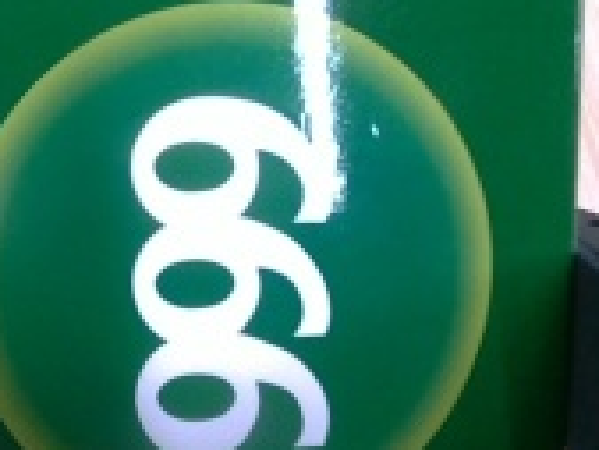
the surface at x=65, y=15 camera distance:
0.072 m
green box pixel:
x=207, y=207
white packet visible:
0
